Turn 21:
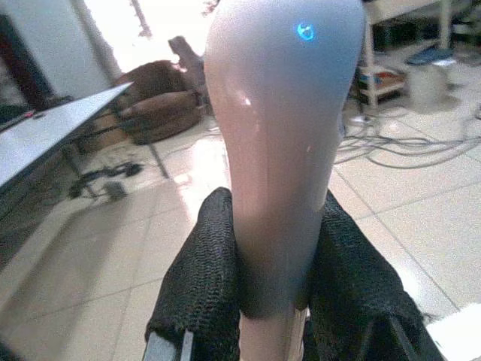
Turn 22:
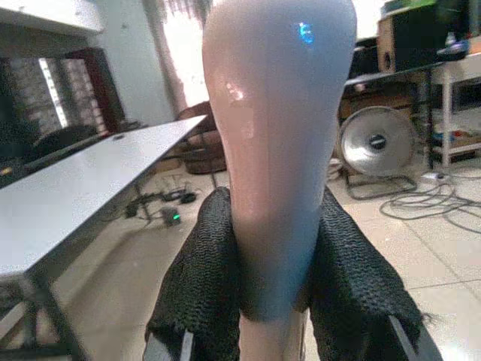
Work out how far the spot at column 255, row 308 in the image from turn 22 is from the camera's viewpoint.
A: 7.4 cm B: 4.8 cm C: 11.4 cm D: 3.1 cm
A: 7.4 cm
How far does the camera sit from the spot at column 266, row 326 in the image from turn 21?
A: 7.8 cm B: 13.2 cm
A: 7.8 cm
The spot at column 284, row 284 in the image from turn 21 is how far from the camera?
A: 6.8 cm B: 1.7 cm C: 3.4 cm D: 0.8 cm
A: 6.8 cm
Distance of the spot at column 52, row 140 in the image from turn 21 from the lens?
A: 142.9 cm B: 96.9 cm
B: 96.9 cm
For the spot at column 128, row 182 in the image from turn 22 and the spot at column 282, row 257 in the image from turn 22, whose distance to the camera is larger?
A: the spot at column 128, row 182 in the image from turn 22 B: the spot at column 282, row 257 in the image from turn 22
A: the spot at column 128, row 182 in the image from turn 22
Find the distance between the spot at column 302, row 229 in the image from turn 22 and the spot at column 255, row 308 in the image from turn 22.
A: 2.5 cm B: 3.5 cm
A: 2.5 cm
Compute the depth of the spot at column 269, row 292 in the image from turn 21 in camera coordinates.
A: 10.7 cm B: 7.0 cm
B: 7.0 cm
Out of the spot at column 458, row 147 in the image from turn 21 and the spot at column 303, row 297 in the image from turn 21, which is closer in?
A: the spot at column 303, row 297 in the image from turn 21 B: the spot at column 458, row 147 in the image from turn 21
A: the spot at column 303, row 297 in the image from turn 21
